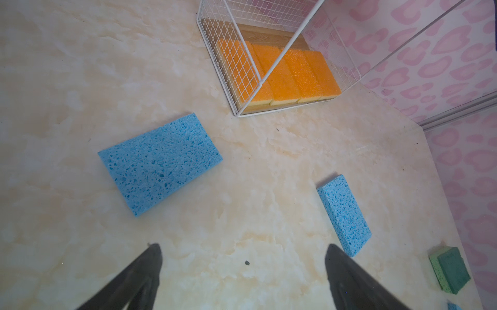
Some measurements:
(1) Taking x to grow rightward, would the offset dx = x_centre - x_object for the blue sponge at (x=156, y=162) be positive or negative?
(A) positive
(B) negative
Solution: A
(2) Would a robot be mistaken if it reported that the orange sponge at (x=314, y=57) appears right of the green sponge at (x=447, y=263) in the camera image?
(A) no
(B) yes
Solution: B
(3) Moving rightward in the image from the blue sponge at (x=156, y=162), is the gripper heading toward or away from the green sponge at (x=447, y=263)?
(A) toward
(B) away from
Solution: A
(4) In a Cartesian frame with y pointing up over the image, would subtracting the y of the orange sponge at (x=314, y=57) from the y of the green sponge at (x=447, y=263) give a negative or positive number?
(A) positive
(B) negative
Solution: B
(5) Suppose both were swapped for identical balls at the same spots. Which ball would appear larger, the orange sponge at (x=314, y=57) or the blue sponge at (x=156, y=162)?
(A) the blue sponge
(B) the orange sponge
Solution: A
